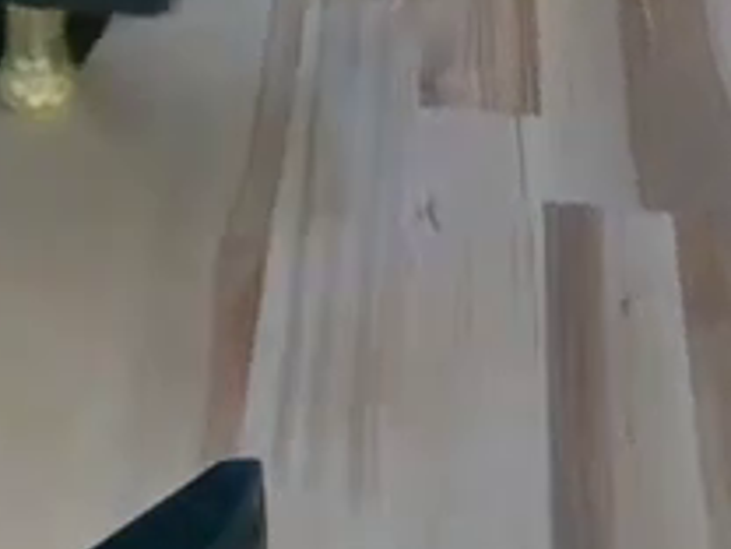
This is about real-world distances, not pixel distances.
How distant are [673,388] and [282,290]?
0.400ft

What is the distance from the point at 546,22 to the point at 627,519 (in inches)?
8.11

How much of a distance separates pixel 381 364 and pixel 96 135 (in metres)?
0.129

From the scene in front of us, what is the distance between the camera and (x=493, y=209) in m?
0.378

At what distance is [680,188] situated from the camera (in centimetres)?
38.8

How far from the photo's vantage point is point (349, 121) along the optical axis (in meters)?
0.398

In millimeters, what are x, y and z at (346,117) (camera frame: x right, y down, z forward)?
(-6, -54, 399)

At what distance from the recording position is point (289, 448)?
31.9 centimetres

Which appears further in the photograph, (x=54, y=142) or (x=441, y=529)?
(x=54, y=142)

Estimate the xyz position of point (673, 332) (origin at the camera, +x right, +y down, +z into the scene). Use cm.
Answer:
(9.6, 1.8, 35.1)

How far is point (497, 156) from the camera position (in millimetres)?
392

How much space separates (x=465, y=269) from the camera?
0.361m

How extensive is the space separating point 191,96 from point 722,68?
19.7 cm

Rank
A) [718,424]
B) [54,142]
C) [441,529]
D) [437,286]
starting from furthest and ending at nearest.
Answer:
[54,142]
[437,286]
[718,424]
[441,529]

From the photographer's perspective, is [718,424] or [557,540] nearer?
[557,540]

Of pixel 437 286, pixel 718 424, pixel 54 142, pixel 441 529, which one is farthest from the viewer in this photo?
pixel 54 142

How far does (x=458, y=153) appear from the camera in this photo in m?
0.393

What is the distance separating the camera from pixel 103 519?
304mm

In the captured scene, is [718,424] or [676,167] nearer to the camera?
[718,424]

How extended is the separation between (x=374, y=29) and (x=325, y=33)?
0.019 m

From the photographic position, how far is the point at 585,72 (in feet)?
1.383

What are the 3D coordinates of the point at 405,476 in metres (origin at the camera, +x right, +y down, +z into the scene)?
(0.012, 0.056, 0.316)

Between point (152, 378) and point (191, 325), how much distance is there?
0.83 inches
